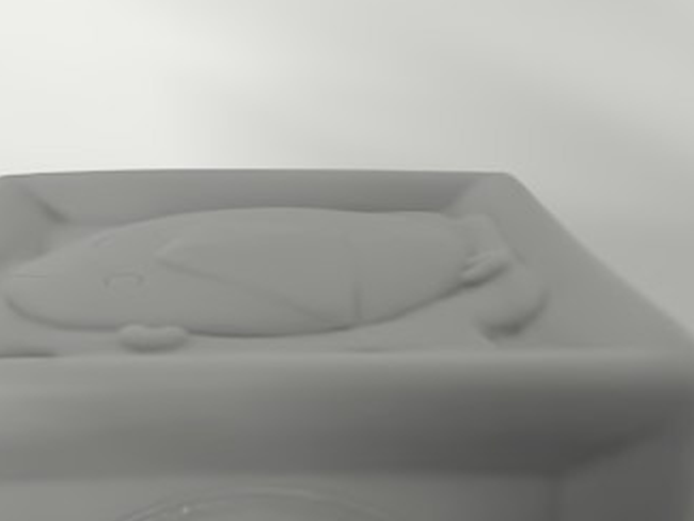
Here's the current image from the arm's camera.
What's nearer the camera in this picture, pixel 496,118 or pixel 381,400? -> pixel 381,400
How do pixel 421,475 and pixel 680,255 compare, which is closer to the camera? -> pixel 421,475
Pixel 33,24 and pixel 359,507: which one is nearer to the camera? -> pixel 359,507
